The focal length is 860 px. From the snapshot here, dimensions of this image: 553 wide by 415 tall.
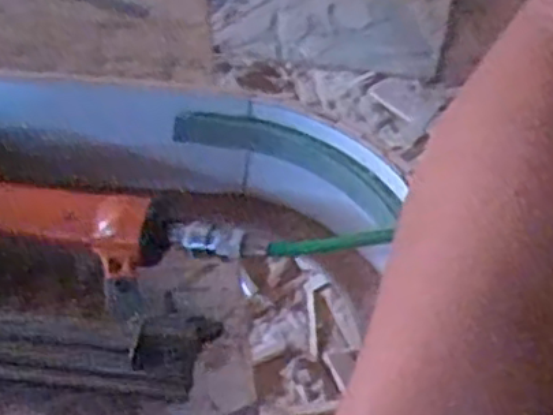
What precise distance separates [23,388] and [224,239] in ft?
0.48

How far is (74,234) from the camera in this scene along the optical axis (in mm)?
538

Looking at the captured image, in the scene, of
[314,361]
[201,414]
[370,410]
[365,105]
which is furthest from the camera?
[365,105]

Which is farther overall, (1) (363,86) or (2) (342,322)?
(1) (363,86)

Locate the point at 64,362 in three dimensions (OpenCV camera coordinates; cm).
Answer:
(-12.4, 9.1, 49.8)

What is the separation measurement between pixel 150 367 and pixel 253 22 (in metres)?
1.57

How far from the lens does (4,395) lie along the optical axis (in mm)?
495

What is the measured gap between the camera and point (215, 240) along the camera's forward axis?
52.6 cm

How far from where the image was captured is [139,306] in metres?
0.51

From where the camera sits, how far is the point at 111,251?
1.714ft

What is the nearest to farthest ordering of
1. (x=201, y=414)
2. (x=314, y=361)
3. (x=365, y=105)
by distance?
(x=201, y=414)
(x=314, y=361)
(x=365, y=105)

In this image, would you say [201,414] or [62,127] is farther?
[62,127]

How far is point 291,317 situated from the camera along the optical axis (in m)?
1.47

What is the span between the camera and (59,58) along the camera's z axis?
77.7 centimetres

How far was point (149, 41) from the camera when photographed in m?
0.77

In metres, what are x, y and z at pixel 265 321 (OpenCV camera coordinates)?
(-0.019, 0.194, 1.463)

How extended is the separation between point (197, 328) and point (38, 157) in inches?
7.80

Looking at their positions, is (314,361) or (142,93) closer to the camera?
(142,93)

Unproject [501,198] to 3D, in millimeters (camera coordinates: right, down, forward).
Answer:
(77, -3, 300)

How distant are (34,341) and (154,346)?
72 mm

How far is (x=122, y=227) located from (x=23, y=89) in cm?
11.8

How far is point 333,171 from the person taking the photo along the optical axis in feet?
1.90

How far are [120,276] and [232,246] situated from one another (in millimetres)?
71
